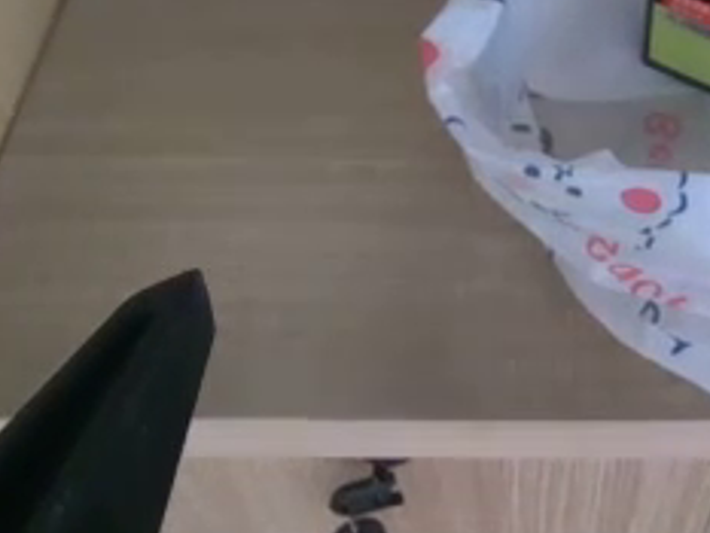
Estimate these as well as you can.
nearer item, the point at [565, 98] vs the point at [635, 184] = the point at [635, 184]
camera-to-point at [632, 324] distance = 355 millimeters
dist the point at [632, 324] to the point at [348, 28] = 233 millimeters
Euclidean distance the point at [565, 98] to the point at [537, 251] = 85 millimeters
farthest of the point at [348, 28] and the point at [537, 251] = the point at [348, 28]
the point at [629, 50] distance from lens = 471 millimeters
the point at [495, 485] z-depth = 421 millimeters
